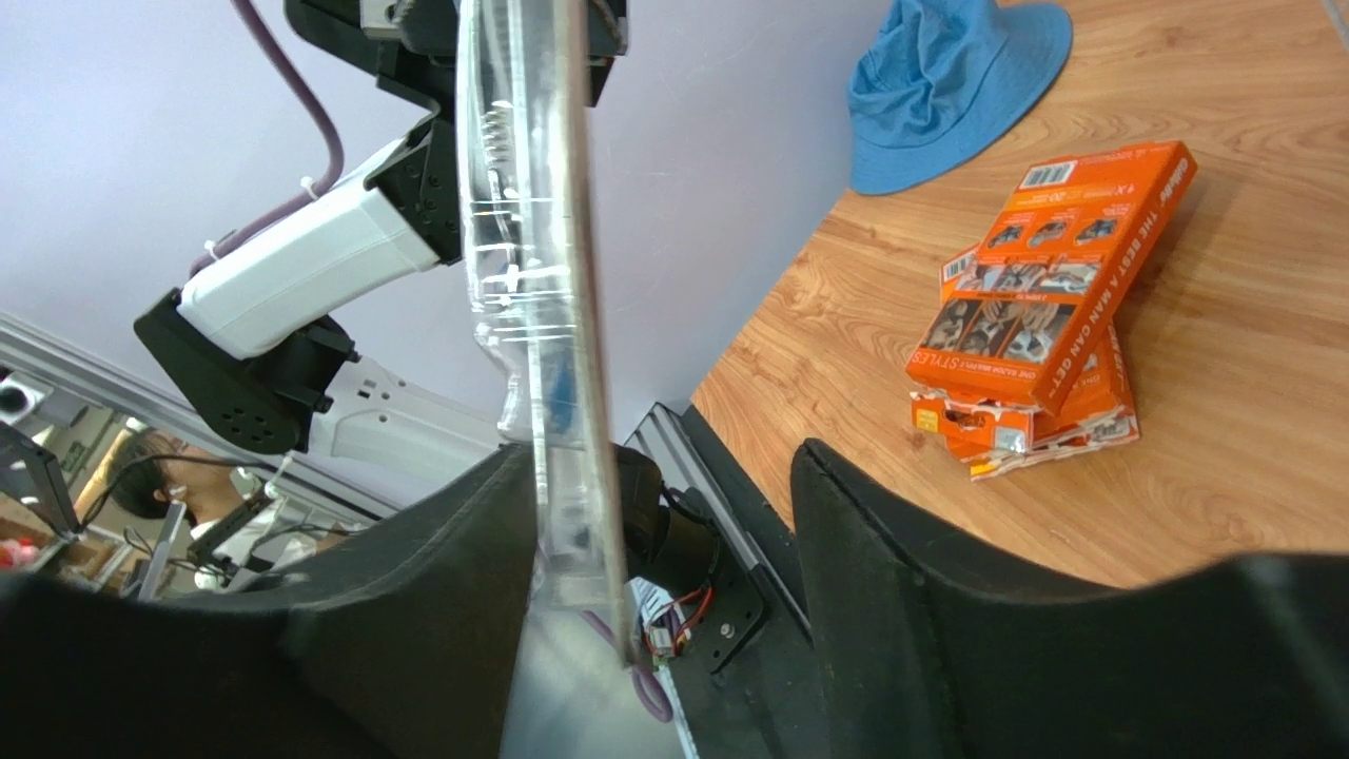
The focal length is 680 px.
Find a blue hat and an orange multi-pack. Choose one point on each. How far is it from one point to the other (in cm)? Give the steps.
Blue hat: pixel (962, 61), depth ≈ 60.4 cm
Orange multi-pack: pixel (1051, 270), depth ≈ 39.9 cm
Offset across the image ≈ 22.3 cm
Depth offset = 60.4 - 39.9 = 20.5 cm
Total distance = sqrt(offset across the image^2 + depth offset^2) = sqrt(22.3^2 + 20.5^2) = 30.3 cm
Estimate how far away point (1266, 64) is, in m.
0.41
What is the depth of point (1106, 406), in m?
0.36
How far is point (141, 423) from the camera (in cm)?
72.0
